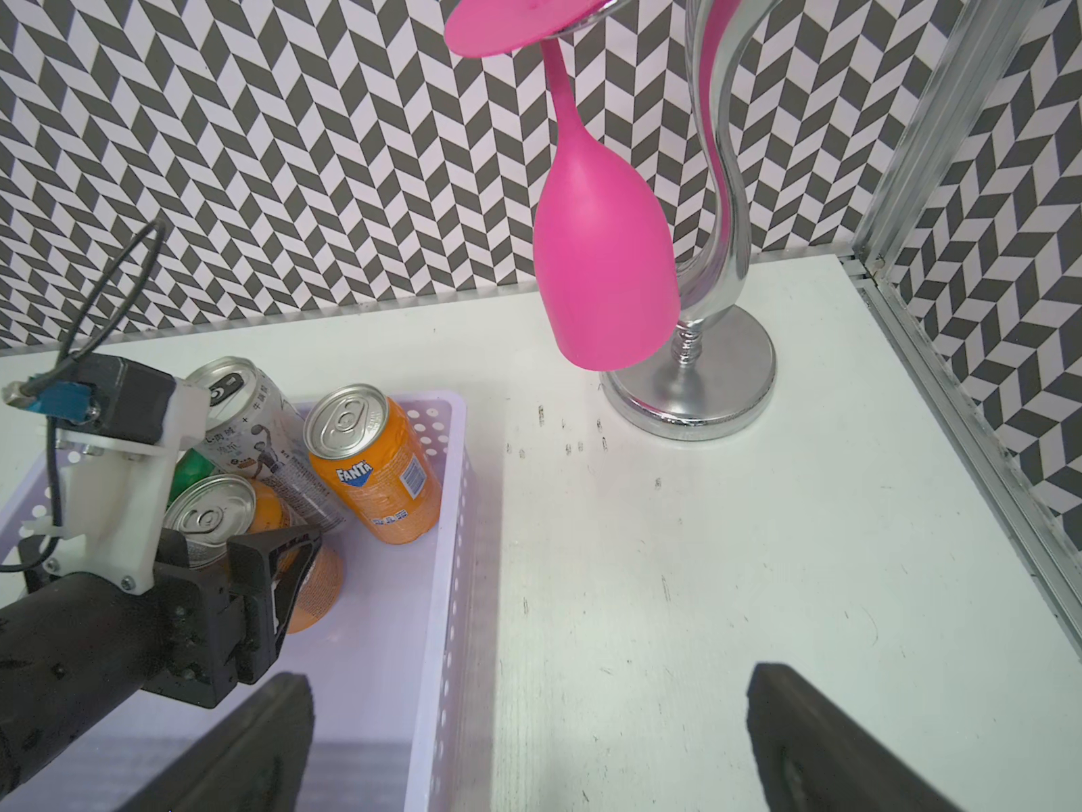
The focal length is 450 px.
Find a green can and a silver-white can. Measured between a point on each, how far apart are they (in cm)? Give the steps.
Green can: at (194, 466), depth ≈ 28.5 cm
Silver-white can: at (253, 444), depth ≈ 27.5 cm
Gap in the image plane ≈ 4.5 cm
Depth gap = 28.5 - 27.5 = 1.0 cm
Total distance = sqrt(gap in the image plane^2 + depth gap^2) = sqrt(4.5^2 + 1.0^2) = 4.6 cm
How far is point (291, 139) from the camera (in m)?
0.42
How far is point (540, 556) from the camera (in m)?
0.34
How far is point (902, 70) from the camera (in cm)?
37.9
